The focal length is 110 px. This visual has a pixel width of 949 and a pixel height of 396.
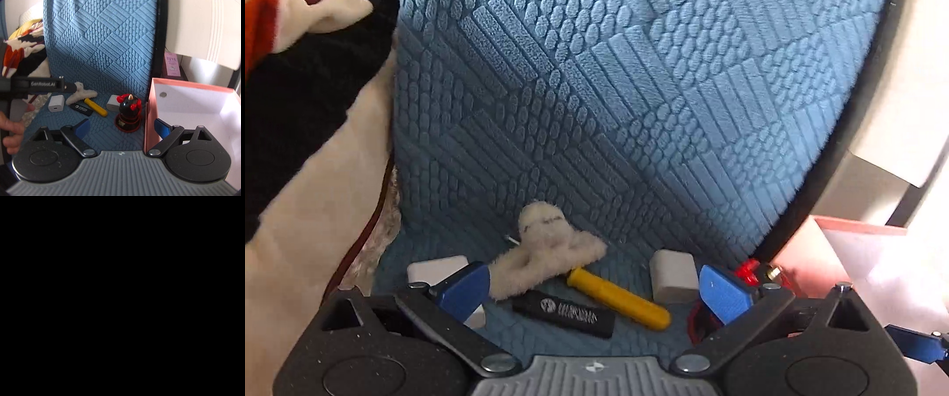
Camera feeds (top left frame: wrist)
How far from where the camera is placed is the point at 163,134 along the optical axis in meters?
0.100

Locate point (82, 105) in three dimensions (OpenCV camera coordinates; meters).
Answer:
(-0.129, 0.042, 0.349)

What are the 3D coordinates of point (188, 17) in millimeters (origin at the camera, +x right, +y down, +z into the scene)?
(158, -180, 186)

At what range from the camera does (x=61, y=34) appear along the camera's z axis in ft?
0.900

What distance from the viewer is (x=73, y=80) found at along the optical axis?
37.0 centimetres

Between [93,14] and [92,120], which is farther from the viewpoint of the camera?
[92,120]

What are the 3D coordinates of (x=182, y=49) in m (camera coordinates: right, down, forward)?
(0.151, -0.109, 0.235)

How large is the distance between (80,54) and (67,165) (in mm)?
321

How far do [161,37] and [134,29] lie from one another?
66 mm

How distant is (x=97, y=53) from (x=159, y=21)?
18.8cm

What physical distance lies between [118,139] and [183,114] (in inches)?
8.63

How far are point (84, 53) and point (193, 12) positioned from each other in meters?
0.323

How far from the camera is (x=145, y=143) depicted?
0.246 metres

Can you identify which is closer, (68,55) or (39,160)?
(39,160)

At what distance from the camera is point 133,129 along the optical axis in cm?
28.2

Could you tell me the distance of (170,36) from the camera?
22.2cm

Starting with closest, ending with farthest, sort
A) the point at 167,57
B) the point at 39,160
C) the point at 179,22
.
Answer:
1. the point at 39,160
2. the point at 179,22
3. the point at 167,57

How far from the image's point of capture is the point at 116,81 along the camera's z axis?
339 mm

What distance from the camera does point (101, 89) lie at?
1.218ft

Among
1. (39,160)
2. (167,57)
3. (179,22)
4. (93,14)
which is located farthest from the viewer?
(167,57)

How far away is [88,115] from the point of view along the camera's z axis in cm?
31.9

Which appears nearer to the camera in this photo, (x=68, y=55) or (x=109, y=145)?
(x=109, y=145)

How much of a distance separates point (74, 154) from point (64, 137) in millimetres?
24
